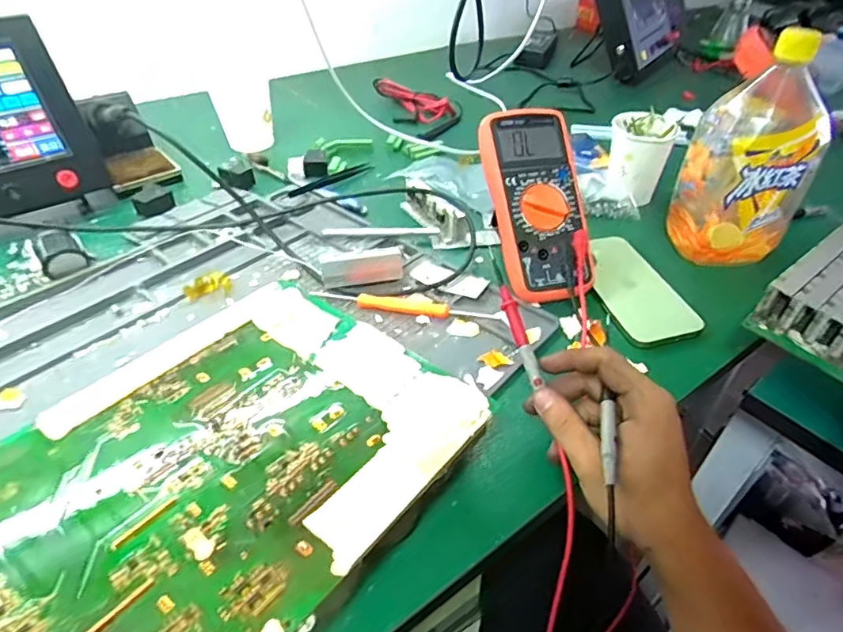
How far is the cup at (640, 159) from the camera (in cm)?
59.7
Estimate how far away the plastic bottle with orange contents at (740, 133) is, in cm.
49.2
